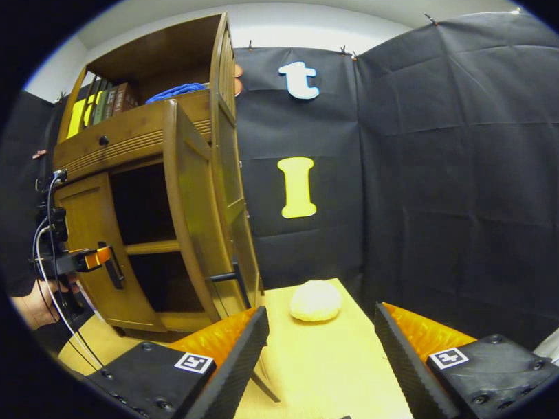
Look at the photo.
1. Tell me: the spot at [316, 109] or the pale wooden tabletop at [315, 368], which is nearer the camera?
That would be the pale wooden tabletop at [315, 368].
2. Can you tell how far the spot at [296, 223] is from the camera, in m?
Estimated at 1.008 metres.
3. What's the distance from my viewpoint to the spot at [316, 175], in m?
It's about 1.005 metres away.
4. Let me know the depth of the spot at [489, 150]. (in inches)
16.7 inches or so.
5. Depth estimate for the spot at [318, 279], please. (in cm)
Depth: 104.7 centimetres.
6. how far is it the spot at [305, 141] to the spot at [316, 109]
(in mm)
Around 209 millimetres, point to point.
